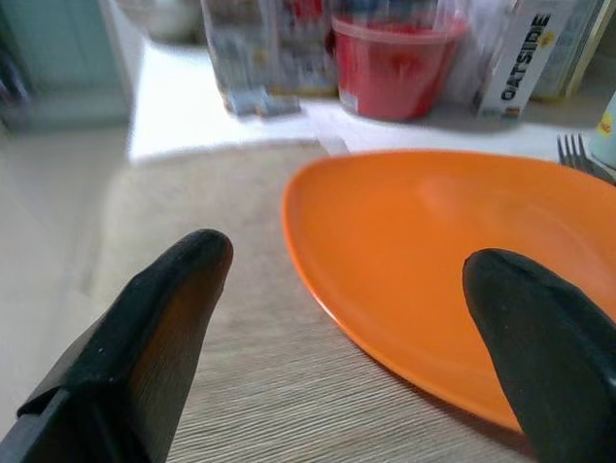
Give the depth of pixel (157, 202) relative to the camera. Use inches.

About 10.4 in.

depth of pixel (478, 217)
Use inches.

About 10.4 in.

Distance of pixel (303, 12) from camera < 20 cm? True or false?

False.

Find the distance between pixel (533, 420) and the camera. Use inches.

About 2.9 in.

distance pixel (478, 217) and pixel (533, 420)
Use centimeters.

About 20.7 cm.

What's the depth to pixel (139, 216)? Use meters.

About 0.252 m.

